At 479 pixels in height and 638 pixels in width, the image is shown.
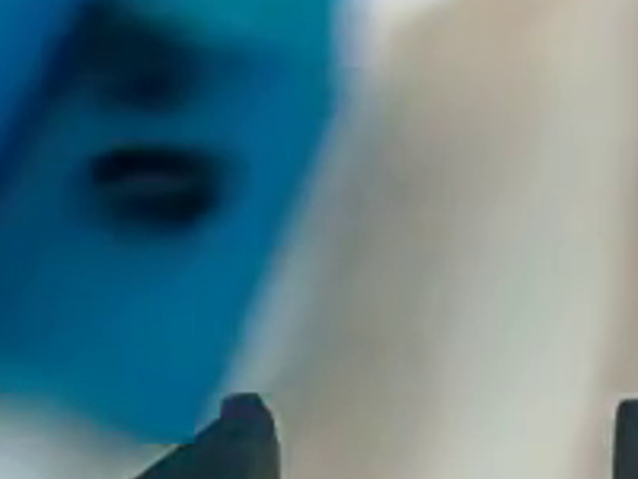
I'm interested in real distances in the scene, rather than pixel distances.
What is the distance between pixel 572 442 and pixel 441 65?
0.154m

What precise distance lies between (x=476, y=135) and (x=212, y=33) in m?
0.115

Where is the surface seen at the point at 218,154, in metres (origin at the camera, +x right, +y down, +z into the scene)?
(-0.036, -0.030, 0.376)

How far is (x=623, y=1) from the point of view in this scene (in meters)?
0.391

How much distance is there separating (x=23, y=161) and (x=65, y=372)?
0.294 feet

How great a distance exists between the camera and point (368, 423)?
319mm

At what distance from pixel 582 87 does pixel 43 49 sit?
7.94 inches

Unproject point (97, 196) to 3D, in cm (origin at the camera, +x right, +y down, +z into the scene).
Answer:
(-7.7, -1.5, 36.3)

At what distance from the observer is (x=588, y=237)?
341 millimetres

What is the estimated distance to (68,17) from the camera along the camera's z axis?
40.5 centimetres

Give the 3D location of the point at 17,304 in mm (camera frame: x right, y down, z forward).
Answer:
(-103, 23, 359)

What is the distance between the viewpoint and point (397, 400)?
32.1 cm

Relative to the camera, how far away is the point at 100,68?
40.1 cm

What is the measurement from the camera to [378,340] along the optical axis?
334mm

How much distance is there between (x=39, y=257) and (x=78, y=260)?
14 millimetres

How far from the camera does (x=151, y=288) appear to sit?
35.6 cm

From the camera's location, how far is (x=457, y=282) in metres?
0.340

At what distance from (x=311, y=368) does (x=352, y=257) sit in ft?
0.140
